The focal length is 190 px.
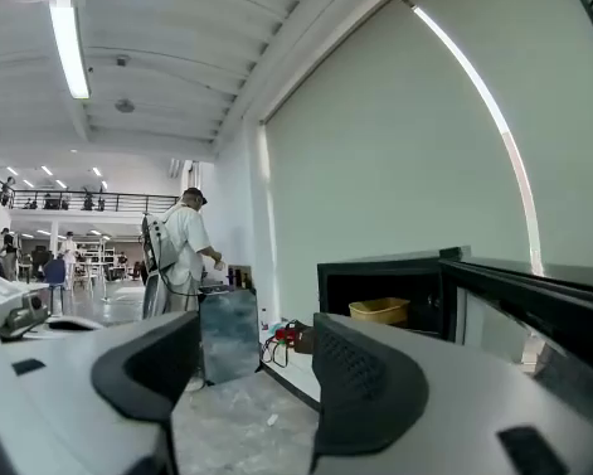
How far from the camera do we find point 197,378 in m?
1.257

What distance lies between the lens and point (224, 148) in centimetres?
225.3

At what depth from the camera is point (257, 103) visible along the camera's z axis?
1646mm

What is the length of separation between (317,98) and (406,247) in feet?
3.943

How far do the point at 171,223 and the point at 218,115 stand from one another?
162.4cm

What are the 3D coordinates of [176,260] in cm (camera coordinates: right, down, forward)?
(-90.6, 18.8, 126.7)

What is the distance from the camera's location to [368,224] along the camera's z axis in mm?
1089

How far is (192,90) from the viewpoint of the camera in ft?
4.831

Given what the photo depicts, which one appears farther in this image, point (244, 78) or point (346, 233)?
point (244, 78)

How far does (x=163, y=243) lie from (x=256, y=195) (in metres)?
0.935

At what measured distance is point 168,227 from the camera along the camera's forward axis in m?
1.255

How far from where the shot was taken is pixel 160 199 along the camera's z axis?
5708 millimetres

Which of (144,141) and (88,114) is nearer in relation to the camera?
(88,114)

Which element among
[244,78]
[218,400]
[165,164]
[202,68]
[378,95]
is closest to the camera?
[378,95]

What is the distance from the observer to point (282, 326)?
1.500 metres

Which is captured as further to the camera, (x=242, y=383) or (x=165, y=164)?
(x=165, y=164)

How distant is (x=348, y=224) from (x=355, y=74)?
973mm

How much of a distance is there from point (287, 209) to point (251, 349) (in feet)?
4.198

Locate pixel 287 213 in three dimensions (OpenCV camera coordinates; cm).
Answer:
(-7.3, -20.6, 164.0)

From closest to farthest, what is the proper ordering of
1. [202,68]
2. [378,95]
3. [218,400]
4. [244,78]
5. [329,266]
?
[329,266], [378,95], [218,400], [202,68], [244,78]

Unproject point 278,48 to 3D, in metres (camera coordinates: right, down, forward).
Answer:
(-0.058, -1.547, 1.157)

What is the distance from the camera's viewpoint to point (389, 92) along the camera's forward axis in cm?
87.4

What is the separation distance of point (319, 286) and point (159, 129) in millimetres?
2797
